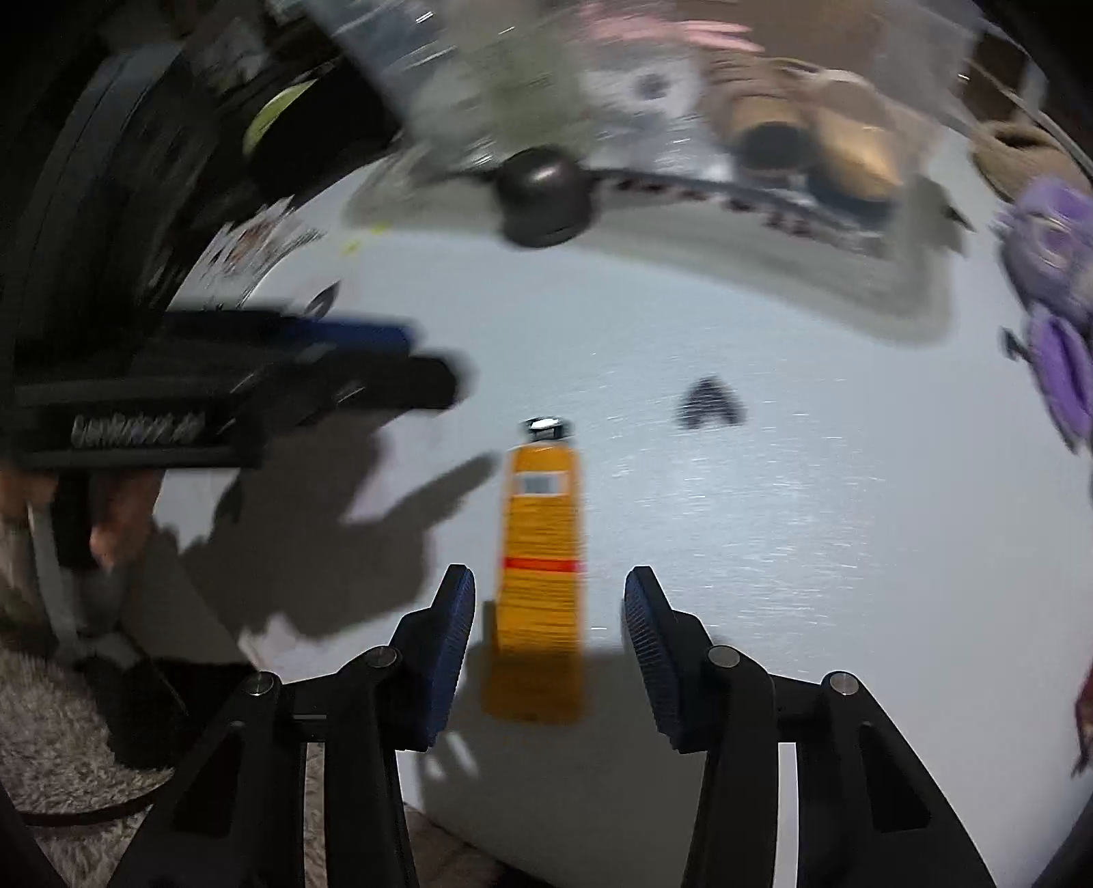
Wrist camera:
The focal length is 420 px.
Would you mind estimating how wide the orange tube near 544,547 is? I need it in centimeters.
Maybe 3.1 cm.
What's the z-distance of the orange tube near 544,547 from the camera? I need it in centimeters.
Looks like 15.4 cm.
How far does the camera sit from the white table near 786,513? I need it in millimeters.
About 139 mm from the camera.
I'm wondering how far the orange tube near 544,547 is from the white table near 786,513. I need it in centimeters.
They're about 9.2 cm apart.
